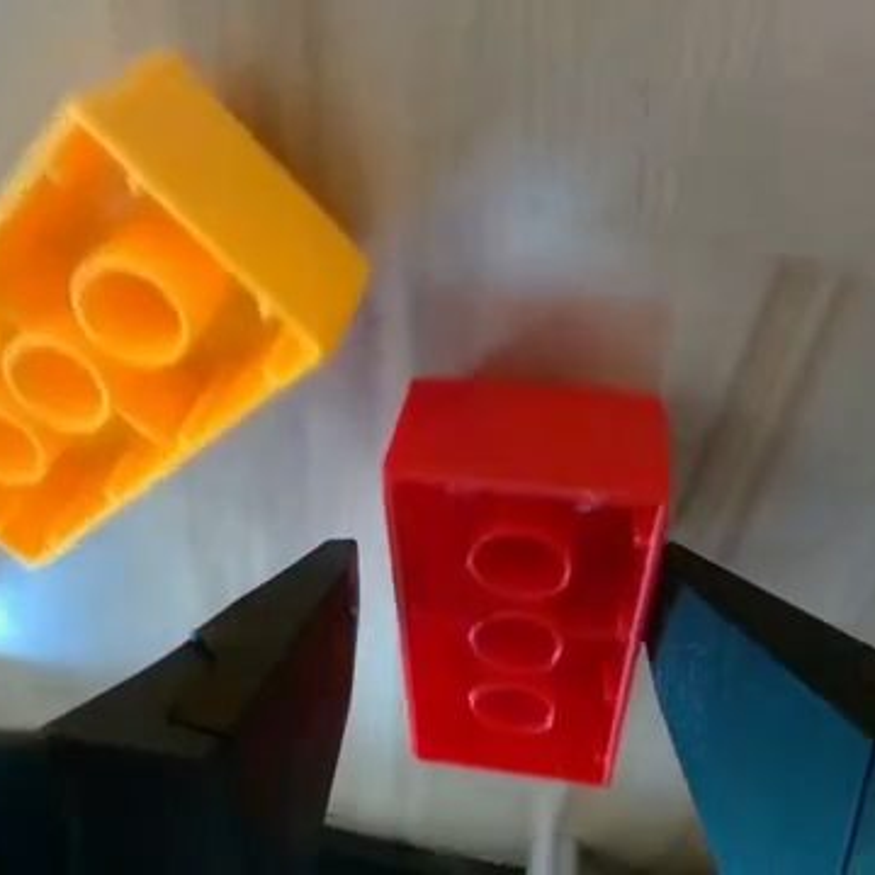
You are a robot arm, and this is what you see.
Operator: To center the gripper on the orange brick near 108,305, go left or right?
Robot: left
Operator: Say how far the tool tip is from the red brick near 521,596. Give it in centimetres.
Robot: 1.4
